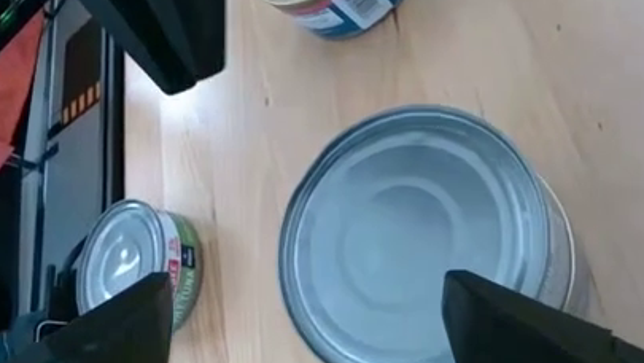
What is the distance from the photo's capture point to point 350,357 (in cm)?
15.4

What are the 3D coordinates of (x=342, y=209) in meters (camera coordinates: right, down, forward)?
(0.006, 0.009, 0.169)

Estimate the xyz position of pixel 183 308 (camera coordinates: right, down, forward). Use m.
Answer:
(-0.082, 0.074, 0.294)

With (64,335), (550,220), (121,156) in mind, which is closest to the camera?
(64,335)

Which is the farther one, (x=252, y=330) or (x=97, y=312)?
(x=252, y=330)

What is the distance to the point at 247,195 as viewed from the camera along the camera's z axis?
30.4cm

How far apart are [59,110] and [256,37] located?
2197 millimetres

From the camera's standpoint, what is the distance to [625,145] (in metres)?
0.200

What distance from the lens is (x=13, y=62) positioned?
7.775 feet

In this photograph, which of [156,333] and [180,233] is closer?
[156,333]

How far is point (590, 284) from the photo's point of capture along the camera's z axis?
0.193 m

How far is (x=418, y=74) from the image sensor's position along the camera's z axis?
0.852 feet

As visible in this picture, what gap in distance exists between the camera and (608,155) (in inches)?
7.96

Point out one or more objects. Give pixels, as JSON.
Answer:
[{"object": "tin", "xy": [422, 247]}]

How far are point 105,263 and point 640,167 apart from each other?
0.283 metres

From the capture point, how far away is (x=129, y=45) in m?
0.142

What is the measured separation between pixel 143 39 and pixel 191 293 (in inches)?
7.58
